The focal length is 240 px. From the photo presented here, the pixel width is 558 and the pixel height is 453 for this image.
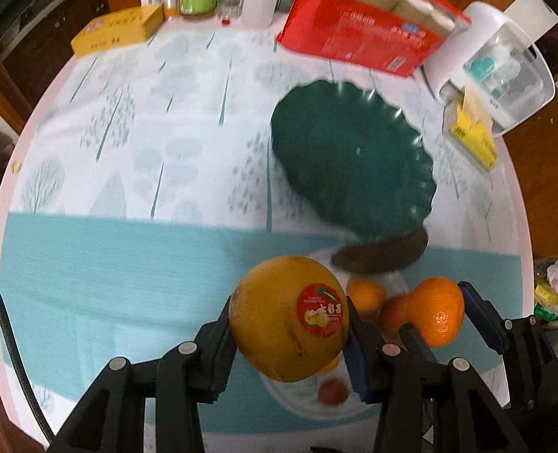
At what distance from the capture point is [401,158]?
317mm

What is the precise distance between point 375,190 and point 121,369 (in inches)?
12.15

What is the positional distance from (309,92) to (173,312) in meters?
0.32

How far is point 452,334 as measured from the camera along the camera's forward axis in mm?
109

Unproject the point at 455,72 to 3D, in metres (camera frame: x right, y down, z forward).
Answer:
(0.338, -0.310, 0.309)

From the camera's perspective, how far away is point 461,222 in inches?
12.77

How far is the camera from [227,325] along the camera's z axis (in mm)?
89

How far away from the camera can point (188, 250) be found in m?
0.24

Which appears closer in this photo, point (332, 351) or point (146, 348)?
point (332, 351)

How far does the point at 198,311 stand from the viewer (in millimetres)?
223

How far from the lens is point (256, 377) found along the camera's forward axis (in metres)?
0.21

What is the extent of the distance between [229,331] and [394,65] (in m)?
0.51

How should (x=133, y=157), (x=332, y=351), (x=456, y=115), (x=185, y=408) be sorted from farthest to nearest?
(x=456, y=115), (x=133, y=157), (x=332, y=351), (x=185, y=408)

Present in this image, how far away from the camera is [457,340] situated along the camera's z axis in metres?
0.27

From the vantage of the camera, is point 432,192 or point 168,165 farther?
point 432,192

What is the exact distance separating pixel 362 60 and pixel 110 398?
1.692 feet

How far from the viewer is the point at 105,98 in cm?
26.2

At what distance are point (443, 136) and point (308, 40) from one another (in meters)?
0.30

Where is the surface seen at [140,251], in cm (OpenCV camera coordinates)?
(-14.5, 2.5, 22.6)

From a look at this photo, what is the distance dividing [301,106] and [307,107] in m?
0.01

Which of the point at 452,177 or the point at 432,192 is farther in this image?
the point at 452,177

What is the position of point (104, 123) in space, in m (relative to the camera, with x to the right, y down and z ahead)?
(-0.241, -0.146, 0.252)

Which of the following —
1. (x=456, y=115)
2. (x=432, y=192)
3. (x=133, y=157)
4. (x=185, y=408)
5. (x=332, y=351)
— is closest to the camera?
(x=185, y=408)
